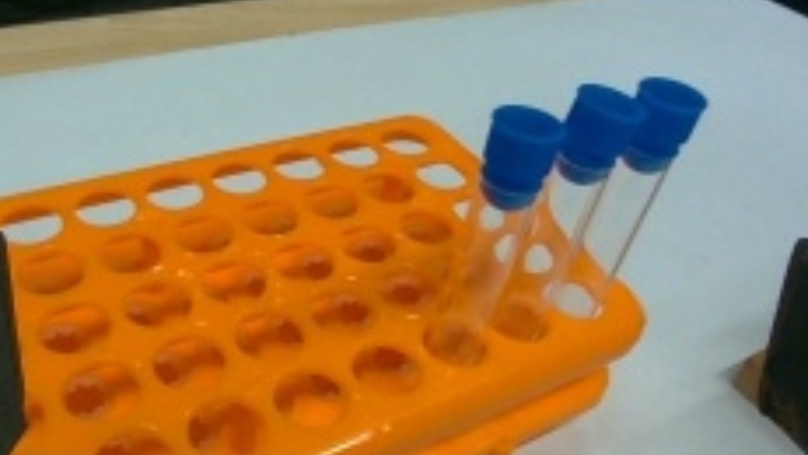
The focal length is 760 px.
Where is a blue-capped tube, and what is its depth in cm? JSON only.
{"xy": [522, 145], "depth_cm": 16.0}
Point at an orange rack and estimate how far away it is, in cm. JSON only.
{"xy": [250, 411], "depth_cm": 18.2}
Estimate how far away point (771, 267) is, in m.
0.330
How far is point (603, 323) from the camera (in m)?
0.219
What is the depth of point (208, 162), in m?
0.257
